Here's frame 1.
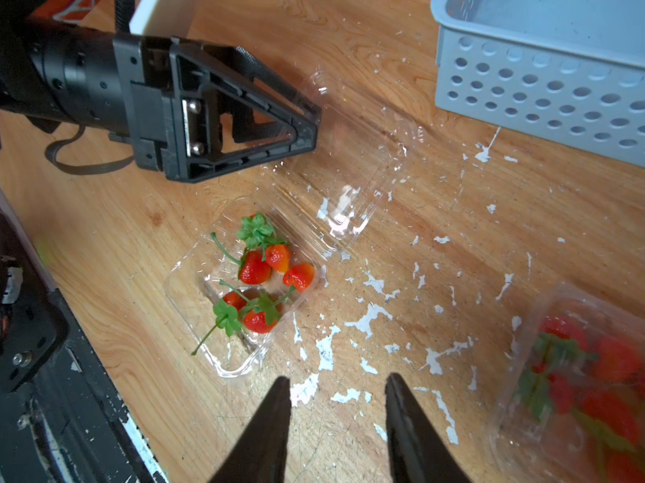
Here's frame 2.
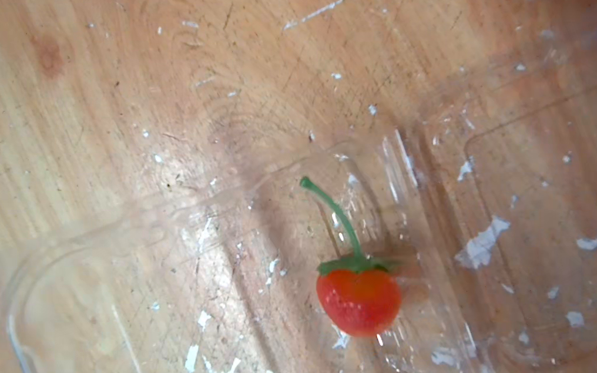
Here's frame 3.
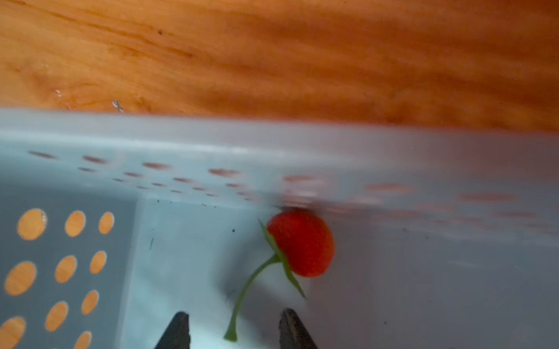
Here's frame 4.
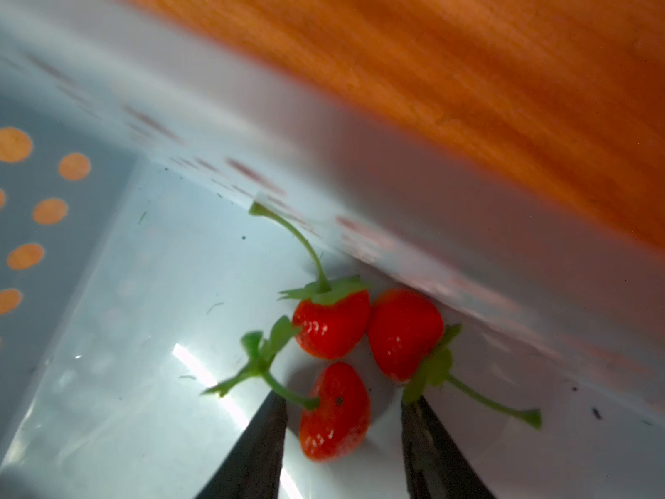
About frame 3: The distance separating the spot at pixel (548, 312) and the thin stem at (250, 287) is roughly 4 inches.
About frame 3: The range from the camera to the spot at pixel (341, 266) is 5 inches.
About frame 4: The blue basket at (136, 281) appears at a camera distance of 4 inches.
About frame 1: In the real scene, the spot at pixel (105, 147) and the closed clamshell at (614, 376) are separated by 20 inches, point to point.
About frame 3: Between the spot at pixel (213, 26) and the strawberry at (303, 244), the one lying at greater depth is the spot at pixel (213, 26).
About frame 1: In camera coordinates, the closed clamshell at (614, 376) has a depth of 6 inches.
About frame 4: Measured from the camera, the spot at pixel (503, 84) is 4 inches away.
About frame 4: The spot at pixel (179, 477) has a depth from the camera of 4 inches.
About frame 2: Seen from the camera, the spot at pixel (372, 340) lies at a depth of 6 inches.
